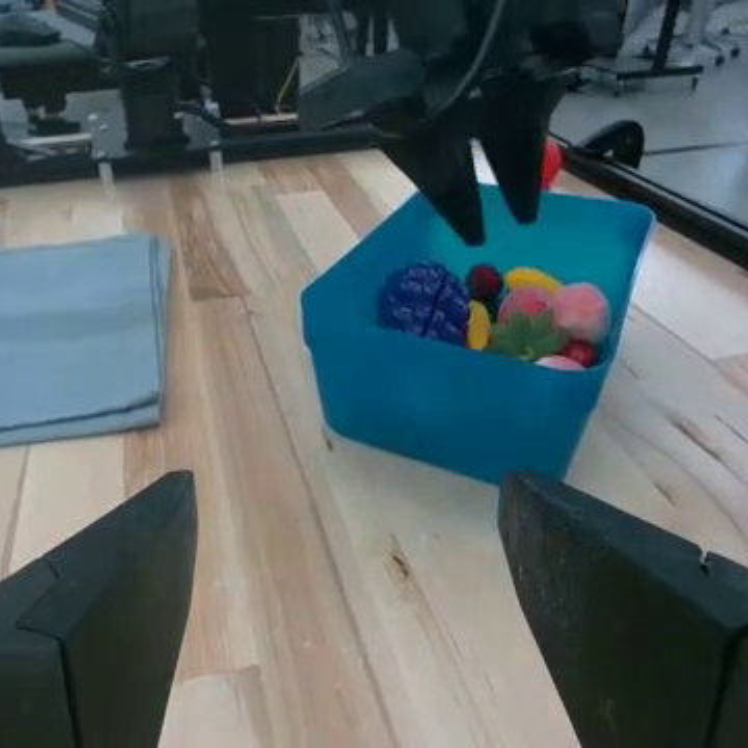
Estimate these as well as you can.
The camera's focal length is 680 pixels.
How far are the tips of the gripper jaws from the tupperware located at (x=449, y=406)? Report lengths in cm. Round it. 17 cm away.
